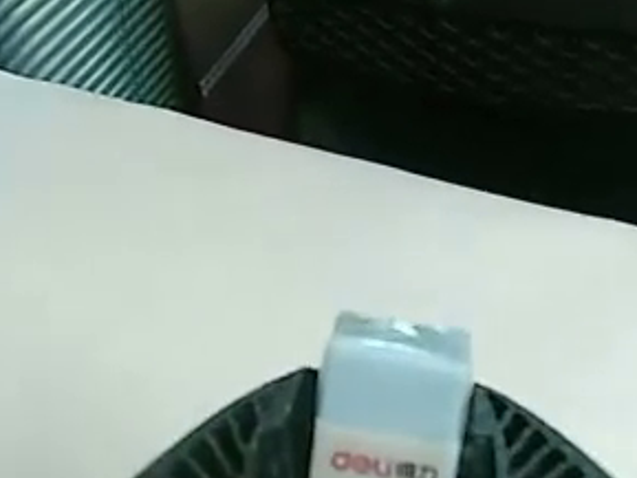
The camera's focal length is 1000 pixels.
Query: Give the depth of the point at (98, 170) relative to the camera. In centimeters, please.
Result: 47.0
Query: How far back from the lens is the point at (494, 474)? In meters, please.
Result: 0.116
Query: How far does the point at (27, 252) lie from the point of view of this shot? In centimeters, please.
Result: 44.1
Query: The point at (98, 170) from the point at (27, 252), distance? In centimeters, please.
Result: 5.3
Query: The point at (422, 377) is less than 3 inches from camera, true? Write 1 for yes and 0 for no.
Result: 0
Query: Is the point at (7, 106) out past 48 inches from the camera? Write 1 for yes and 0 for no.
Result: 0
